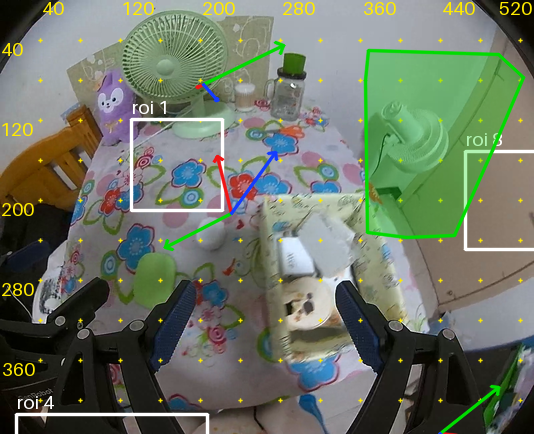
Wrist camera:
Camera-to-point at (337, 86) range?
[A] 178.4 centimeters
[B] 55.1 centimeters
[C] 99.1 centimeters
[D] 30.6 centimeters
B

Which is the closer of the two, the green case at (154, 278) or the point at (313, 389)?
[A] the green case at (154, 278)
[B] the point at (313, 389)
B

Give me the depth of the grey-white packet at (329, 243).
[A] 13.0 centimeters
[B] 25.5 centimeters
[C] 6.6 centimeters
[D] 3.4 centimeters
B

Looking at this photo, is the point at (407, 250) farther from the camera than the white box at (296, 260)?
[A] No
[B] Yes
B

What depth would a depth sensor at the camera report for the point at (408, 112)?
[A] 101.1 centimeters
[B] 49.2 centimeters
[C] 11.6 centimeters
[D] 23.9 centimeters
B

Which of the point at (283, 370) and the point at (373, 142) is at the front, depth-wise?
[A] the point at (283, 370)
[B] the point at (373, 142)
A

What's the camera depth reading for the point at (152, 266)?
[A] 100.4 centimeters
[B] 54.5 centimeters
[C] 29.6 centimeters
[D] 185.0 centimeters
C

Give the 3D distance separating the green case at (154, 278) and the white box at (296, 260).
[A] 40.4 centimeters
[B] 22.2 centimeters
B

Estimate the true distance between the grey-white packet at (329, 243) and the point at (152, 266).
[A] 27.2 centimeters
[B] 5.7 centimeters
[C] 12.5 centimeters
A

